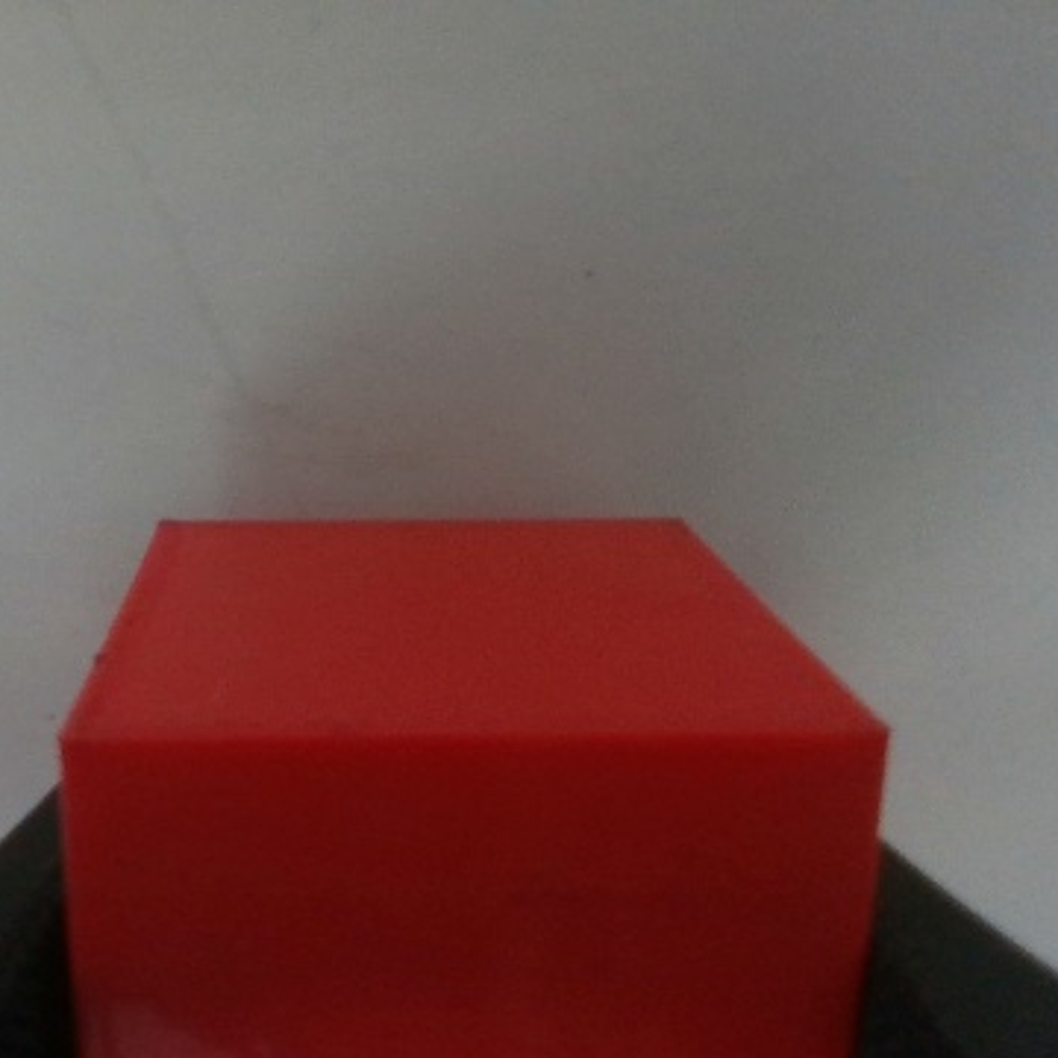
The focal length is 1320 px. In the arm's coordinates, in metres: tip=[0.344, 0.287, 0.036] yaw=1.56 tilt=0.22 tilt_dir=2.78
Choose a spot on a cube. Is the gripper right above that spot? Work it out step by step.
Cube: pixel (465, 780)
Where the gripper would land: (397, 825)
Error right in the picture: about -0.001 m
Error up in the picture: about 0.023 m
Picture right, in the arm's axes = (cos(yaw), sin(yaw)) = (cos(1.56), sin(1.56)) = (0.011, 1.000)
Picture up, in the arm's axes = (-sin(yaw), cos(yaw)) = (-1.000, 0.011)
Move = error right * picture right + error up * picture up = -0.001 * (0.011, 1.000) + 0.023 * (-1.000, 0.011) = (-0.023, -0.001) m
Goal = tip + move = (0.344, 0.287) + (-0.023, -0.001) = (0.321, 0.286) m
Length of the move = sqrt((-0.023)^2 + (-0.001)^2) = 0.023 m
Lined up (within 0.02 m)? 0.023 >= 0.02, so no
